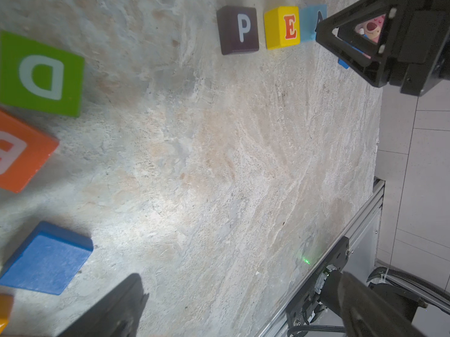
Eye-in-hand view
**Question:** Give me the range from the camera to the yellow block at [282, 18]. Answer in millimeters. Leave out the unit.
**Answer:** 174

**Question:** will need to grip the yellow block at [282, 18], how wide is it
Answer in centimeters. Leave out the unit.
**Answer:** 3.3

